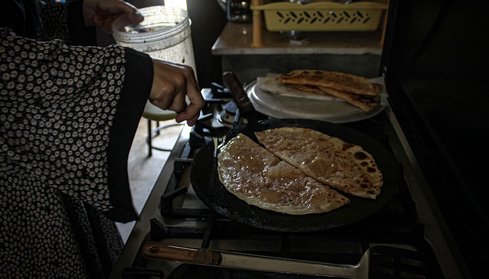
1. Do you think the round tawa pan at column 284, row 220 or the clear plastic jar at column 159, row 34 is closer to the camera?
The round tawa pan
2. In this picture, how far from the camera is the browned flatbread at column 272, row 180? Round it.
79 cm
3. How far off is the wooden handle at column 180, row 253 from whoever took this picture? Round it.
62 cm
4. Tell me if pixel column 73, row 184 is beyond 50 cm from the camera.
Yes
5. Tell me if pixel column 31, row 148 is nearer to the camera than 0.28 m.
No
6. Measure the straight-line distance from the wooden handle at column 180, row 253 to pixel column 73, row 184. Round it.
21 cm
